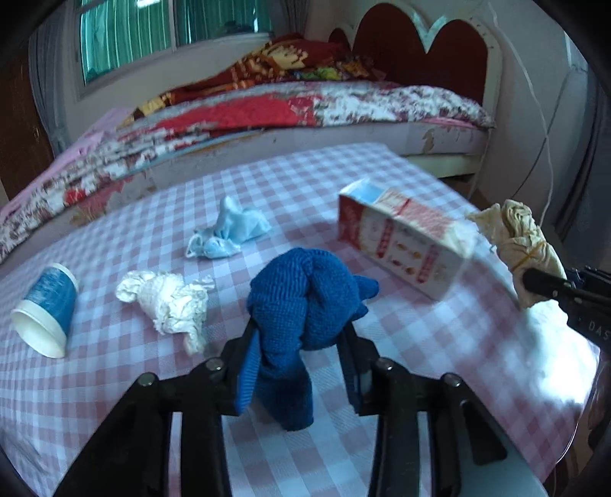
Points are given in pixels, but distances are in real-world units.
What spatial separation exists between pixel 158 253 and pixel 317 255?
0.625 ft

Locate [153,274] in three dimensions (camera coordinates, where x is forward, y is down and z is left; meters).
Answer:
(0.145, 0.010, 0.104)

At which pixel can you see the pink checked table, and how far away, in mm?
[439,344], 133 mm

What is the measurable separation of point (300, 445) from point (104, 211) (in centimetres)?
49.0

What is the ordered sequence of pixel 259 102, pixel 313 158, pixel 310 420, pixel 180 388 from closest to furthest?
pixel 180 388
pixel 310 420
pixel 313 158
pixel 259 102

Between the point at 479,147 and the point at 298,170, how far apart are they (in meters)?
0.83

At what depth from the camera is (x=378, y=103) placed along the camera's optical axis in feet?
1.42

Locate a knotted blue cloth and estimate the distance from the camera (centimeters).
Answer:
(305, 298), 10.5 centimeters

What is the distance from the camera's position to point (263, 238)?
0.720 ft

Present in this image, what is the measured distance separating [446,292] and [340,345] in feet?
0.32

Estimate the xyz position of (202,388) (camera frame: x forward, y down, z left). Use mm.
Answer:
(64, 42, 32)

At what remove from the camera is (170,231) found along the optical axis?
9.52 inches

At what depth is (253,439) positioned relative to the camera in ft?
0.34

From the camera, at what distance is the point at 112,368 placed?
0.425ft

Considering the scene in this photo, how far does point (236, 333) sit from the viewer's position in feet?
0.51

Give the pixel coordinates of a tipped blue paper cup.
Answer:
[47, 317]

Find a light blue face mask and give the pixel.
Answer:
(229, 233)

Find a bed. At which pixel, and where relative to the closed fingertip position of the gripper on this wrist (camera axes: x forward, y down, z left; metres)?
(267,111), offset (0.248, -0.320, 0.059)

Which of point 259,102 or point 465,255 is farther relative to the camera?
point 259,102

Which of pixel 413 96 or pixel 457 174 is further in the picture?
pixel 457 174

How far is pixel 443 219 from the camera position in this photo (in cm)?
14.5

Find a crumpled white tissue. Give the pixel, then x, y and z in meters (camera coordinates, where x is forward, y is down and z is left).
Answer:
(168, 302), at (0.135, 0.027, 0.085)

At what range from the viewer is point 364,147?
1.215ft
